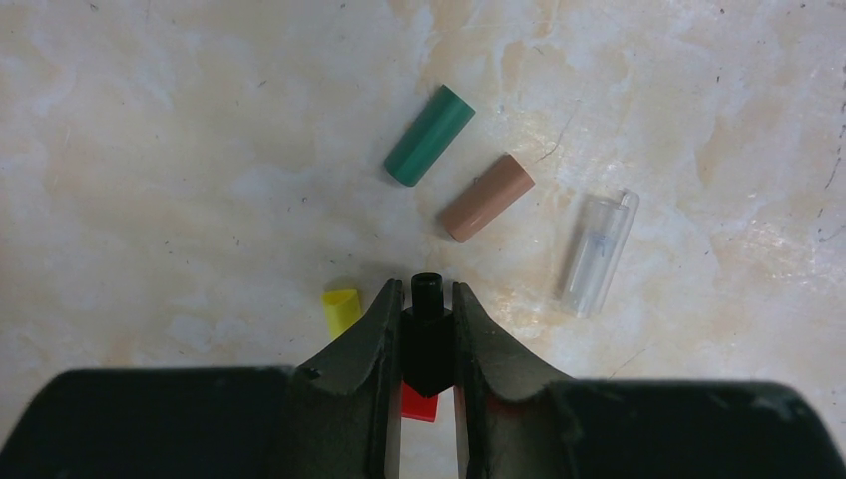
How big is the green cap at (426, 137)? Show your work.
True span ≈ 3.0 cm
Edge pixels: (394, 177), (459, 98)
Span in pixels = √((459 − 394)² + (177 − 98)²) = 102 px
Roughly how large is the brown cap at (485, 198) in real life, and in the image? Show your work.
True span ≈ 3.0 cm
Edge pixels: (449, 231), (521, 167)
Span in pixels = √((521 − 449)² + (231 − 167)²) = 96 px
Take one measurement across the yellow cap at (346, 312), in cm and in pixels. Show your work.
True span ≈ 1.2 cm
Edge pixels: (325, 317), (360, 309)
Span in pixels = √((360 − 325)² + (317 − 309)²) = 36 px
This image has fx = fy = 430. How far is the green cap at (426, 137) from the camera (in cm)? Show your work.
Depth = focal length × true span / span in pixels = 430 × 3.0 / 102 = 12.6 cm
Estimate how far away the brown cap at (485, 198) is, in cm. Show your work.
Depth = focal length × true span / span in pixels = 430 × 3.0 / 96 = 13.4 cm
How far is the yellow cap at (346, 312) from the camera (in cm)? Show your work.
Depth = focal length × true span / span in pixels = 430 × 1.2 / 36 = 14.3 cm
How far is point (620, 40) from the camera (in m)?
0.125
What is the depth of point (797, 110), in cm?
13.1
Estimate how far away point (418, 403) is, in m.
0.160
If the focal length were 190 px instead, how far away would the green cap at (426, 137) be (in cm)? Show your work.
Depth = focal length × true span / span in pixels = 190 × 3.0 / 102 = 5.6 cm
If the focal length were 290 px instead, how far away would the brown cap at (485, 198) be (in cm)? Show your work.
Depth = focal length × true span / span in pixels = 290 × 3.0 / 96 = 9.1 cm
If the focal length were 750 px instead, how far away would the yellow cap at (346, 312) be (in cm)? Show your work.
Depth = focal length × true span / span in pixels = 750 × 1.2 / 36 = 25.0 cm
